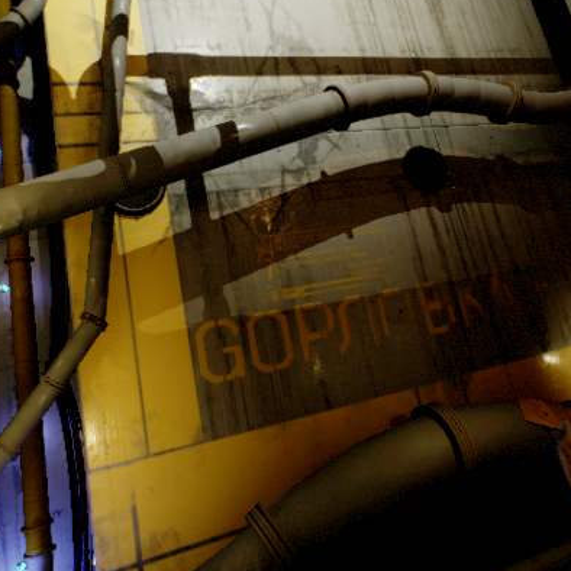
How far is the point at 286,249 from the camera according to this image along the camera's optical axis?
6.64 meters

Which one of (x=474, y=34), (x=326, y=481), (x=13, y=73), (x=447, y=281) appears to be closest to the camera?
(x=326, y=481)

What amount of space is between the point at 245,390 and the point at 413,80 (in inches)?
192

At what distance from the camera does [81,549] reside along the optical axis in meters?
5.69

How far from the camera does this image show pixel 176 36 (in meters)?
6.73

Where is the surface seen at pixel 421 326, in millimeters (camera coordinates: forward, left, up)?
(7057, -2018, -583)

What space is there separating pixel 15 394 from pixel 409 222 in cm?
595

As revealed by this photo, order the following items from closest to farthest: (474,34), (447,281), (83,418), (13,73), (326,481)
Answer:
(326,481), (83,418), (13,73), (447,281), (474,34)

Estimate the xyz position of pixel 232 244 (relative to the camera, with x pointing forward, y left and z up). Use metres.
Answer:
(6.43, 0.74, 0.60)

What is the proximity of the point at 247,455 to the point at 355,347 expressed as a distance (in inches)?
80.2

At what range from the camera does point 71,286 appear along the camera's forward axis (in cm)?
574

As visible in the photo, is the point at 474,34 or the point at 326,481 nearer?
the point at 326,481

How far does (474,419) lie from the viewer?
5.73 meters

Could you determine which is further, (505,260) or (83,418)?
(505,260)

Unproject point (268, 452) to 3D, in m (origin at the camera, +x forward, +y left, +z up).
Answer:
(6.10, 0.21, -2.07)

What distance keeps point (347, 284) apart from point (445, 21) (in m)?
5.73

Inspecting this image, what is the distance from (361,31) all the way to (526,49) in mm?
3693

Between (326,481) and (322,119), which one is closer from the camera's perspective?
(326,481)

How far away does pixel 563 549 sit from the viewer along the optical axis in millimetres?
5201

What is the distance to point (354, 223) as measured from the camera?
704 centimetres

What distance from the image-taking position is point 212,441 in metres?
5.92

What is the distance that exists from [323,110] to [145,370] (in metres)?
3.98

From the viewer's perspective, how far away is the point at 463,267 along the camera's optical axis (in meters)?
7.48
